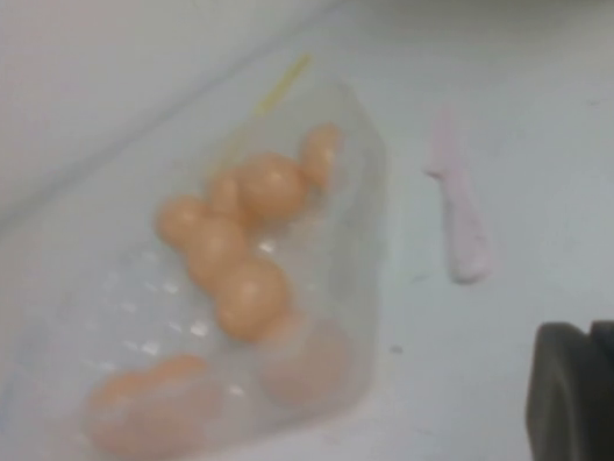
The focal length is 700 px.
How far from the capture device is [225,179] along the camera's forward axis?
0.484m

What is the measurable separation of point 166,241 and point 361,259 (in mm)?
182

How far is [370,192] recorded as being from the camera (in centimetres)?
43.1

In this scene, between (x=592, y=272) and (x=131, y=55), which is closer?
(x=592, y=272)

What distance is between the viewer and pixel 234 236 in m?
0.464

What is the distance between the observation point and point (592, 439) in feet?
0.265

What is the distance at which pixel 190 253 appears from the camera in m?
0.471

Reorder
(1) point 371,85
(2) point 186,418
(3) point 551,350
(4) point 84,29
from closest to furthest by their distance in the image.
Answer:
1. (3) point 551,350
2. (2) point 186,418
3. (1) point 371,85
4. (4) point 84,29

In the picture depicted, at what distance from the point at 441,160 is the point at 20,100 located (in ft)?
1.698

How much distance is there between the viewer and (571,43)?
0.447 meters

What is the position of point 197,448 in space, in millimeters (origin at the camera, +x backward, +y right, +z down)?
(-405, -63, 126)

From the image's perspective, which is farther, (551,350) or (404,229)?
(404,229)

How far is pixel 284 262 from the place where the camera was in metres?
0.459

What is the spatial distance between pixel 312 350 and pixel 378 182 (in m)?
0.145

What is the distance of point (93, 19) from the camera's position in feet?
2.323

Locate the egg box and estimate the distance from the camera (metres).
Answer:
(358, 175), 0.424 metres

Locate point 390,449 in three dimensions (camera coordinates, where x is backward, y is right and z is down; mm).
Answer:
(-323, 38, 101)

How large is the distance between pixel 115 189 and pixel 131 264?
0.177m
